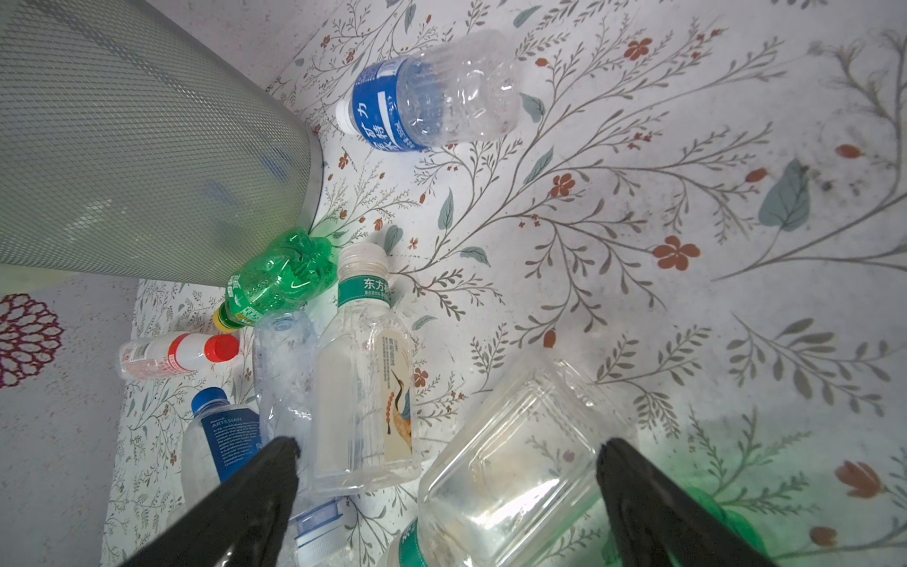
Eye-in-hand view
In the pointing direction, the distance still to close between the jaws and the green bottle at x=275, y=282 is 19.3 cm.
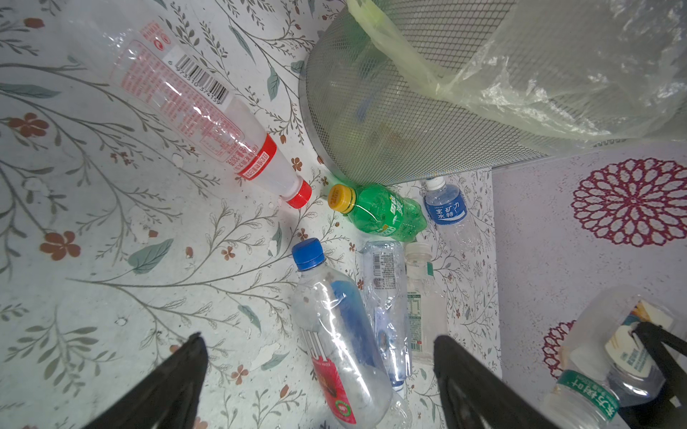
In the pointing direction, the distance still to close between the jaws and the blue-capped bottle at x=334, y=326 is 8.9 cm.
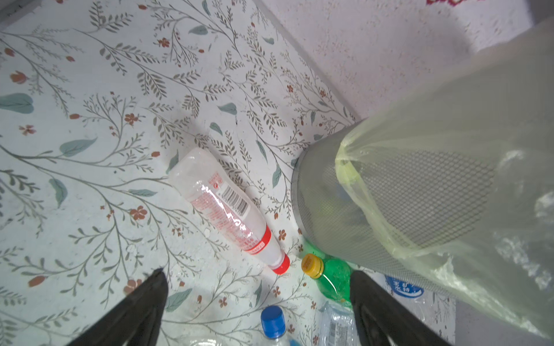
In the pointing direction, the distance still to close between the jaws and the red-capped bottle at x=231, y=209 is 11.4 cm.
